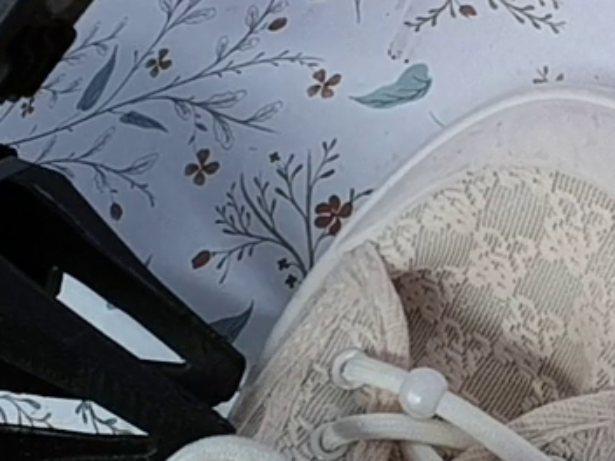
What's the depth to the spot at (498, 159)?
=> Its depth is about 0.121 m.
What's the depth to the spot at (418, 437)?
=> Its depth is about 0.106 m.
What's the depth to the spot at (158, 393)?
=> Its depth is about 0.115 m.
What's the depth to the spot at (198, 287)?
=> Its depth is about 0.203 m.
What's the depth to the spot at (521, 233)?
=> Its depth is about 0.120 m.
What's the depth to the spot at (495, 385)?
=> Its depth is about 0.123 m.
